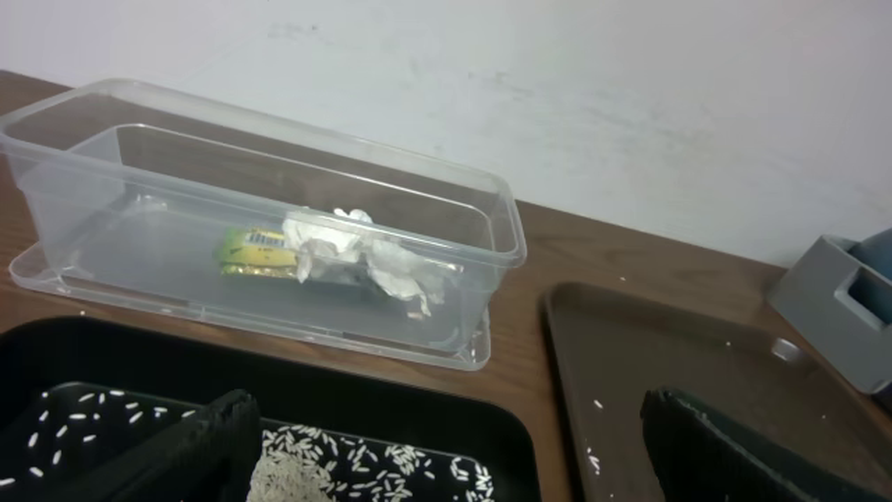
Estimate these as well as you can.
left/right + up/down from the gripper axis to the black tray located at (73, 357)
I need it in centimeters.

20.1 cm to the left, 8.4 cm down

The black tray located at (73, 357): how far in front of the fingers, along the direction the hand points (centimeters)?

11.9 cm

